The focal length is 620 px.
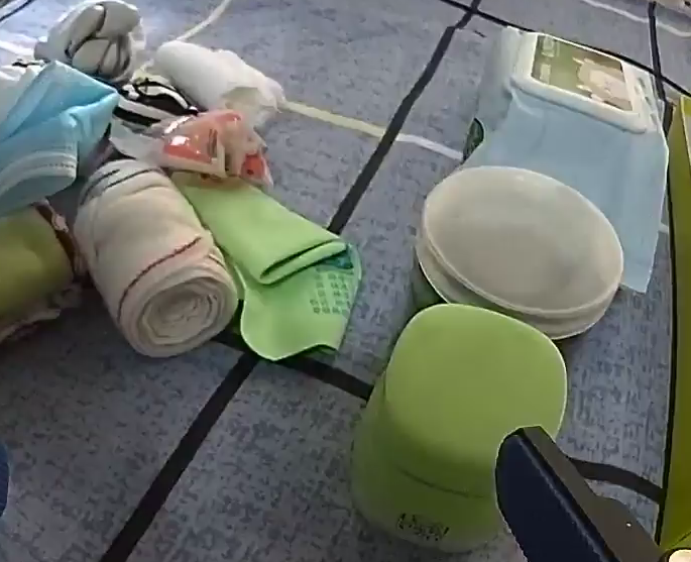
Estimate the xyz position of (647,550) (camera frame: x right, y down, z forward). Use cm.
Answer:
(4.5, 3.9, 7.7)

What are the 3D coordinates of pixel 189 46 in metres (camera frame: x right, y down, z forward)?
(-0.090, -0.140, 0.343)

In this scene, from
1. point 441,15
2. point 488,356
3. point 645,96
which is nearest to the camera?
point 488,356

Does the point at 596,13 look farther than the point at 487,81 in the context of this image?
Yes

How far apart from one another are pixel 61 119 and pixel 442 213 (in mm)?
139

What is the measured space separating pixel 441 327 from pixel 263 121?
0.184 meters

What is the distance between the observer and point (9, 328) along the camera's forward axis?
0.679 feet

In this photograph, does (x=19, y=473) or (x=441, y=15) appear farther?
(x=441, y=15)

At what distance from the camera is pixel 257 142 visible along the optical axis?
0.858ft

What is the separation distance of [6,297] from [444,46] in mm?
325

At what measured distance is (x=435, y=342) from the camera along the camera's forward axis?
162mm

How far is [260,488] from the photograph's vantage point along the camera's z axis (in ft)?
0.622

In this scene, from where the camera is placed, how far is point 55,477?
0.181 metres

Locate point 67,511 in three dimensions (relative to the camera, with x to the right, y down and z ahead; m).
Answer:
(-0.086, 0.075, 0.173)

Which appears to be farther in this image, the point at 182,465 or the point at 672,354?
the point at 672,354

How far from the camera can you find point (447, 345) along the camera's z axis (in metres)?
0.162

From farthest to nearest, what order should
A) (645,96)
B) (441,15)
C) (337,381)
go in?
(441,15) → (645,96) → (337,381)

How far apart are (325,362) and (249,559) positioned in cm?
7.8

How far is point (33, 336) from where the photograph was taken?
218 millimetres

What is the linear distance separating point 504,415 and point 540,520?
52 millimetres

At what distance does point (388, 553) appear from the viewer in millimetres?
179

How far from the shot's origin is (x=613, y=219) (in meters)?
0.232

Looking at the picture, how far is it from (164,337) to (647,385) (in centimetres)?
18.8
